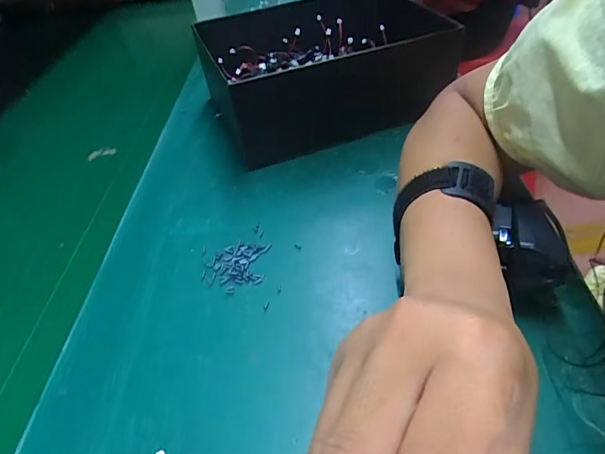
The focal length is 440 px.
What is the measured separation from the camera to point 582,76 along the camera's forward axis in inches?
8.85

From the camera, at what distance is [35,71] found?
3.907ft

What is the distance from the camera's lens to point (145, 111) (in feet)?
4.195

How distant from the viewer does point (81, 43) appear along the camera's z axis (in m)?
1.143

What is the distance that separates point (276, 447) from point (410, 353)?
144mm

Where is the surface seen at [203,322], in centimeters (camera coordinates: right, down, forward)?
(-6.6, 6.4, 29.9)

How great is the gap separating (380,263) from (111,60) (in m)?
1.124

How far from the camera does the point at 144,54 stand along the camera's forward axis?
1.145 metres

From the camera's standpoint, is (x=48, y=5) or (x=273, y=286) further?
(x=48, y=5)

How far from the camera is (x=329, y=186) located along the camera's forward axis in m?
0.395

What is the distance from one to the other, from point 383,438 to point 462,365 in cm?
2.8

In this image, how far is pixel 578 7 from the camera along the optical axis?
24.1 centimetres

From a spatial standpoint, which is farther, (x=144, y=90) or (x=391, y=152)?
(x=144, y=90)

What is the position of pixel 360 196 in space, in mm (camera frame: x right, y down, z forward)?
(51, -26, 383)

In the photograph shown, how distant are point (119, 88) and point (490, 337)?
1.306 m

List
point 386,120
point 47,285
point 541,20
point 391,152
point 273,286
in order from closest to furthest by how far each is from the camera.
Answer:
point 541,20 < point 273,286 < point 391,152 < point 386,120 < point 47,285

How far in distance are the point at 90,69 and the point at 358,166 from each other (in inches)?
41.80

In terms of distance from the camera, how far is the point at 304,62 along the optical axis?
19.69 inches

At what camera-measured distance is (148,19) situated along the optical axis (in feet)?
3.418

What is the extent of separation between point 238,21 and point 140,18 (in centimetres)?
68.9

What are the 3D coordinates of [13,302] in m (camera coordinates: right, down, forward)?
(-0.673, 0.175, 1.062)

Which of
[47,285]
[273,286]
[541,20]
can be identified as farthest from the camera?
[47,285]

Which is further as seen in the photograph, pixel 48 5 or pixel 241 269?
pixel 48 5
